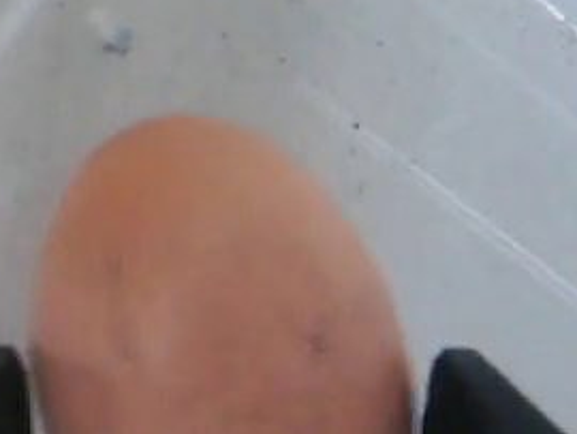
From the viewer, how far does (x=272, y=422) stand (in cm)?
10.8

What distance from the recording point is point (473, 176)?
0.550 ft

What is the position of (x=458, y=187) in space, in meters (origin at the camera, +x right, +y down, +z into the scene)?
(0.027, -0.005, 0.166)

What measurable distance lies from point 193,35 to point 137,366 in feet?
0.185

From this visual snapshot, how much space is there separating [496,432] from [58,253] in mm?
50

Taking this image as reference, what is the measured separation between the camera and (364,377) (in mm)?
114

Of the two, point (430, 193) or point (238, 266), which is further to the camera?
point (430, 193)

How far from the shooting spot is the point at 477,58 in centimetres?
16.8

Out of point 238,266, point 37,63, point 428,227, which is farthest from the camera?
point 428,227

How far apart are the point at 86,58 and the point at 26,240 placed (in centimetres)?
2.6

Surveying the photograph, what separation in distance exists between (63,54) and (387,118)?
51 mm

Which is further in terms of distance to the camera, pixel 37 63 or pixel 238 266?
pixel 37 63

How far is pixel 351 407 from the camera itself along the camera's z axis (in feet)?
0.367

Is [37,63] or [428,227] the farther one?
[428,227]

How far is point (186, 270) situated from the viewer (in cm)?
11.0

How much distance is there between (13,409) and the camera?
107 mm

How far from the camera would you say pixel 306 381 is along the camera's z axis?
0.110 meters

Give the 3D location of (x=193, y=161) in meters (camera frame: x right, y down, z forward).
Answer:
(-0.011, -0.006, 0.118)

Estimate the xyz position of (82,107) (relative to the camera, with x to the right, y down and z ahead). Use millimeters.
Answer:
(-28, -15, 141)

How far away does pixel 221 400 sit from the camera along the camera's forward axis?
10.8cm

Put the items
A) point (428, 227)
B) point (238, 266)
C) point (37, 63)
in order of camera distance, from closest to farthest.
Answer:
point (238, 266)
point (37, 63)
point (428, 227)

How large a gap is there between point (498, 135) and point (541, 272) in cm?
2.3

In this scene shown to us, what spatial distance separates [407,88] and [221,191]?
0.183 ft
